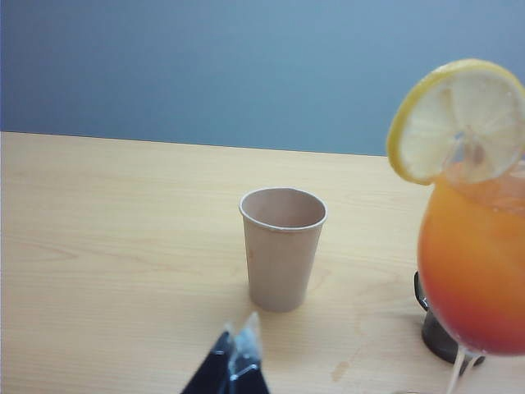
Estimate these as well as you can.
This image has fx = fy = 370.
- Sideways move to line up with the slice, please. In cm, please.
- Looks like 8.4 cm to the right.
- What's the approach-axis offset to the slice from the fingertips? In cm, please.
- It's 8.4 cm.
